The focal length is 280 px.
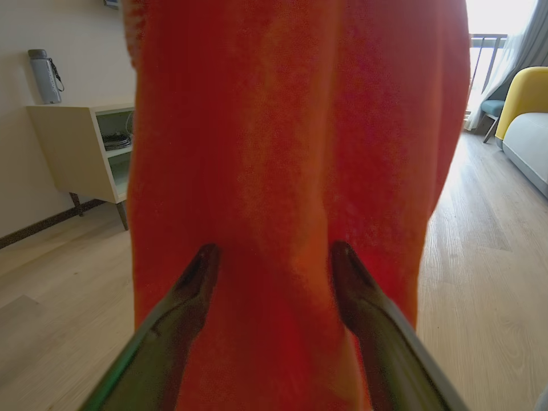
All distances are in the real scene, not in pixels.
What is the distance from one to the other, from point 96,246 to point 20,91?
0.697 meters

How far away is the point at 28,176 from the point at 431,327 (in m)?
1.603

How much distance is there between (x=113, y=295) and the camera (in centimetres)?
86.7

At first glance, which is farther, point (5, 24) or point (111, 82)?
point (111, 82)

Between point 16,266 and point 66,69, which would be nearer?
point 16,266

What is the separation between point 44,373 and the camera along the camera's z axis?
637 millimetres

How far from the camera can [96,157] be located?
1094 mm

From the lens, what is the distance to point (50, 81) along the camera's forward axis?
1144 millimetres

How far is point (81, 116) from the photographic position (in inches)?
40.80

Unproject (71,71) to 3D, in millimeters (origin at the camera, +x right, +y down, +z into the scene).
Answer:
(-908, -603, 1224)

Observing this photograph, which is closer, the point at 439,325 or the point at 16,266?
the point at 439,325

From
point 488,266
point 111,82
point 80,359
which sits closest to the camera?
point 80,359

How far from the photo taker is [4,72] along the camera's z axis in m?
1.031

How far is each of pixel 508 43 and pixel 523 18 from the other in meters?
0.223

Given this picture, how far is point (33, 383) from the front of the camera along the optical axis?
613 millimetres

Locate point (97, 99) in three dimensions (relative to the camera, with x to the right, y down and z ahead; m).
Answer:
(-0.861, -0.517, 1.347)

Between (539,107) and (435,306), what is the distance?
2163 millimetres

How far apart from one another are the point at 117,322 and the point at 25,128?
0.952 metres

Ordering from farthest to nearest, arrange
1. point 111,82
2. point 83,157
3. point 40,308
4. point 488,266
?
1. point 111,82
2. point 83,157
3. point 488,266
4. point 40,308

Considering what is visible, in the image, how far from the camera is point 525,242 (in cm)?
107.9

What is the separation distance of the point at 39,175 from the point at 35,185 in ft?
0.151

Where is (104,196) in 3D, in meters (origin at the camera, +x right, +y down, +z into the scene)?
(-0.706, -0.037, 1.164)

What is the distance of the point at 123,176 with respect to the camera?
1.254 m
